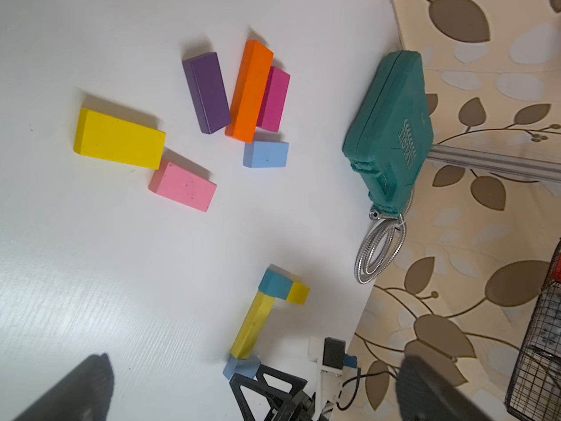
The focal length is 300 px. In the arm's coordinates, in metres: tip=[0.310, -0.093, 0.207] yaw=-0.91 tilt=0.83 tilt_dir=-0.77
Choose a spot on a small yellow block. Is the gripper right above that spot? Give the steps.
Small yellow block: at (110, 138)
Where the gripper would land: (63, 209)
Gap right in the picture ≈ 0.034 m
Gap up in the picture ≈ 0.046 m
Picture right, in the arm's axes = (cos(yaw), sin(yaw)) = (cos(-0.91), sin(-0.91)) = (0.614, -0.790)
Picture up, in the arm's axes = (-sin(yaw), cos(yaw)) = (0.790, 0.614)
Move = gap right × picture right + gap up × picture up = 0.034 × (0.614, -0.790) + 0.046 × (0.790, 0.614) = (0.057, 0.001) m
Goal = tip + move = (0.310, -0.093) + (0.057, 0.001) = (0.367, -0.092) m
Distance to move = √(0.057² + 0.001²) = 0.057 m
Lined up (within 0.02 m)? 0.057 ≥ 0.02, so no
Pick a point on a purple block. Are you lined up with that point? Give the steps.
Purple block: at (204, 77)
Where the gripper would land: (63, 209)
Gap right in the picture ≈ 0.119 m
Gap up in the picture ≈ 0.083 m
Picture right, in the arm's axes = (cos(yaw), sin(yaw)) = (cos(-0.91), sin(-0.91)) = (0.614, -0.790)
Picture up, in the arm's axes = (-sin(yaw), cos(yaw)) = (0.790, 0.614)
Move = gap right × picture right + gap up × picture up = 0.119 × (0.614, -0.790) + 0.083 × (0.790, 0.614) = (0.139, -0.043) m
Goal = tip + move = (0.310, -0.093) + (0.139, -0.043) = (0.449, -0.136) m
Distance to move = √(0.139² + (-0.043)²) = 0.145 m
Lined up (within 0.02 m)? 0.145 ≥ 0.02, so no
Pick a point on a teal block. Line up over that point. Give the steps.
Teal block: at (275, 286)
Where the gripper would land: (63, 209)
Gap right in the picture ≈ 0.222 m
Gap up in the picture ≈ -0.170 m
Picture right, in the arm's axes = (cos(yaw), sin(yaw)) = (cos(-0.91), sin(-0.91)) = (0.614, -0.790)
Picture up, in the arm's axes = (-sin(yaw), cos(yaw)) = (0.790, 0.614)
Move = gap right × picture right + gap up × picture up = 0.222 × (0.614, -0.790) + (-0.170) × (0.790, 0.614) = (0.002, -0.280) m
Goal = tip + move = (0.310, -0.093) + (0.002, -0.280) = (0.312, -0.373) m
Distance to move = √(0.002² + (-0.280)²) = 0.280 m
Already lined up (within 0.02 m)? 0.280 ≥ 0.02, so no
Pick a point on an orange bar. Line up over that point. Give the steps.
Orange bar: at (257, 60)
Where the gripper would land: (63, 209)
Gap right in the picture ≈ 0.182 m
Gap up in the picture ≈ 0.098 m
Picture right, in the arm's axes = (cos(yaw), sin(yaw)) = (cos(-0.91), sin(-0.91)) = (0.614, -0.790)
Picture up, in the arm's axes = (-sin(yaw), cos(yaw)) = (0.790, 0.614)
Move = gap right × picture right + gap up × picture up = 0.182 × (0.614, -0.790) + 0.098 × (0.790, 0.614) = (0.189, -0.084) m
Goal = tip + move = (0.310, -0.093) + (0.189, -0.084) = (0.499, -0.177) m
Distance to move = √(0.189² + (-0.084)²) = 0.207 m
Already lined up (within 0.02 m)? 0.207 ≥ 0.02, so no
